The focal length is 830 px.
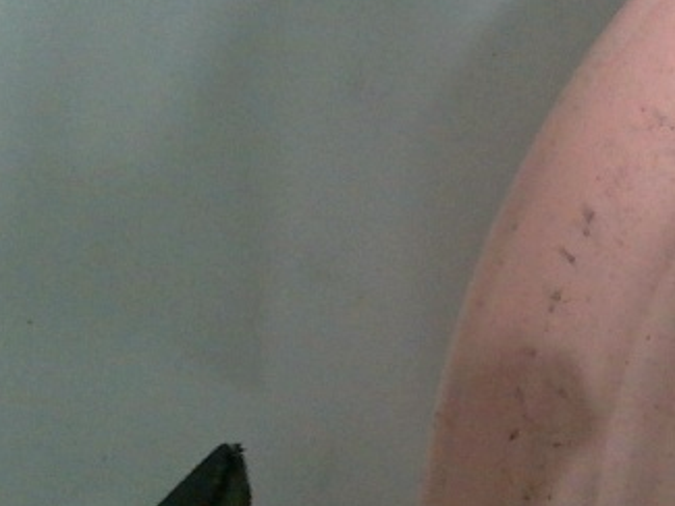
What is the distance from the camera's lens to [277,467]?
110mm

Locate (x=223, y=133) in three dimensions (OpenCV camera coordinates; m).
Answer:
(-0.016, -0.016, 0.116)

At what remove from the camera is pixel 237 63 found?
11.8 centimetres

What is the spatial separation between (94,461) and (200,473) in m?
0.023

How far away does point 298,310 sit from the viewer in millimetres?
114

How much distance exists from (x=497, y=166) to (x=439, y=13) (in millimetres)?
24

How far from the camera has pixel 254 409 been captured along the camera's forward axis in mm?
111

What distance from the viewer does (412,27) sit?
4.77 inches

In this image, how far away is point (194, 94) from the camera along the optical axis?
117 mm

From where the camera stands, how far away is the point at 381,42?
0.120 m

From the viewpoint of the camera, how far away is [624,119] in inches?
4.33

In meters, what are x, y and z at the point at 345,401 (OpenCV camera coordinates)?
(0.001, 0.020, 0.112)

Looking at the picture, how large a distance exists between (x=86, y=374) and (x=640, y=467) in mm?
77

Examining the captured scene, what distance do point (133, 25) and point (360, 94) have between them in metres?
0.033

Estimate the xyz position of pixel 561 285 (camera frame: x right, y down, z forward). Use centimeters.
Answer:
(3.0, 0.4, 10.9)

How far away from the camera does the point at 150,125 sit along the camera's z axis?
0.379 ft

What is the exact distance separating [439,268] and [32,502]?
61 mm
